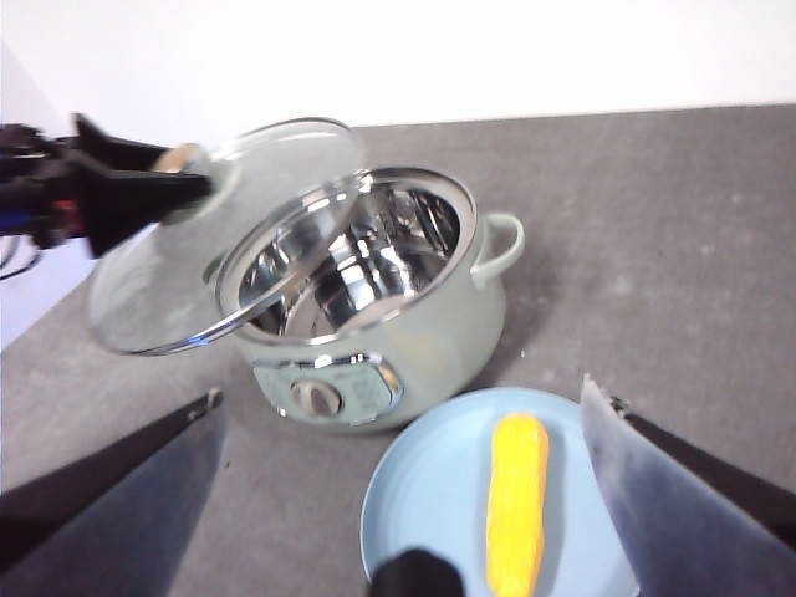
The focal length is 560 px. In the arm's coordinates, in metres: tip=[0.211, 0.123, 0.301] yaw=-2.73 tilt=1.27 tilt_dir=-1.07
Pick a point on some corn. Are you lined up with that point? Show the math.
Corn: pixel (516, 499)
Going straight down, the gripper lands: below the picture
Error right in the picture ≈ 0.010 m
Error up in the picture ≈ 0.128 m
Picture right, in the arm's axes = (cos(yaw), sin(yaw)) = (cos(-2.73), sin(-2.73)) = (-0.916, -0.400)
Picture up, in the arm's axes = (-sin(yaw), cos(yaw)) = (0.400, -0.916)
Move = error right × picture right + error up × picture up = 0.010 × (-0.916, -0.400) + 0.128 × (0.400, -0.916) = (0.042, -0.121) m
New position = tip + move = (0.211, 0.123) + (0.042, -0.121) = (0.253, 0.002) m
Length of the move = √(0.042² + (-0.121)²) = 0.128 m
Lined up (within 0.02 m)? 0.128 ≥ 0.02, so no
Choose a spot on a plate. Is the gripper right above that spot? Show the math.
Plate: pixel (423, 499)
Going straight down, the gripper lands: below the picture
Error right in the picture ≈ -0.061 m
Error up in the picture ≈ 0.158 m
Picture right, in the arm's axes = (cos(yaw), sin(yaw)) = (cos(-2.73), sin(-2.73)) = (-0.916, -0.400)
Picture up, in the arm's axes = (-sin(yaw), cos(yaw)) = (0.400, -0.916)
Move = error right × picture right + error up × picture up = -0.061 × (-0.916, -0.400) + 0.158 × (0.400, -0.916) = (0.119, -0.120) m
New position = tip + move = (0.211, 0.123) + (0.119, -0.120) = (0.330, 0.003) m
Length of the move = √(0.119² + (-0.120)²) = 0.169 m
Lined up (within 0.02 m)? 0.169 ≥ 0.02, so no
